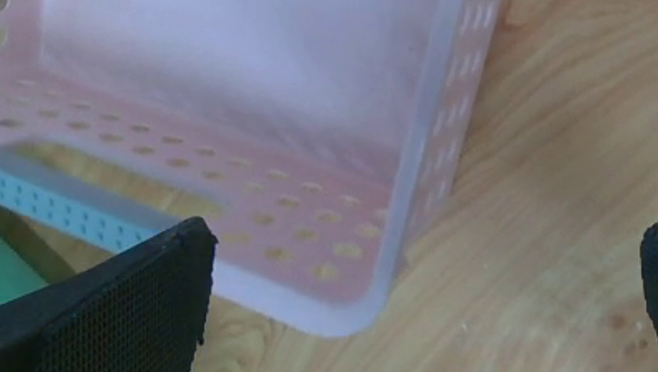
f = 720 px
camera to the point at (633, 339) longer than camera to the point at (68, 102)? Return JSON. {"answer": false}
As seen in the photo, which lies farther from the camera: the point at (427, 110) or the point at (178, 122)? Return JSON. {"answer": "point at (178, 122)"}
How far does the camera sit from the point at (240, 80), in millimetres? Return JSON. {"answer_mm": 285}
